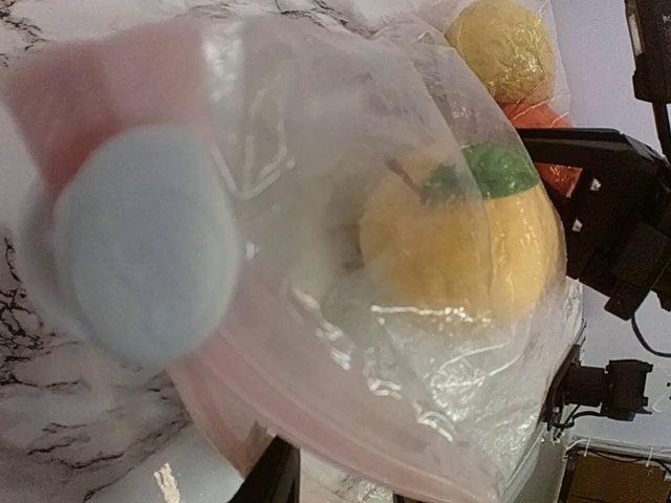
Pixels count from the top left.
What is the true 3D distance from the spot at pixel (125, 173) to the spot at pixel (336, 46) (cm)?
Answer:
10.4 cm
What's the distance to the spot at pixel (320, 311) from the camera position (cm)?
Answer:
12.2 cm
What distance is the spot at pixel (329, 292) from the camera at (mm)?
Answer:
124 mm
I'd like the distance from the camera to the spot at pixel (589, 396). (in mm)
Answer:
406 mm
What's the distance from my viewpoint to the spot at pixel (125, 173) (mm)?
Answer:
82 mm
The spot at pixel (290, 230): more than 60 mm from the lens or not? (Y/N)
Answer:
Y
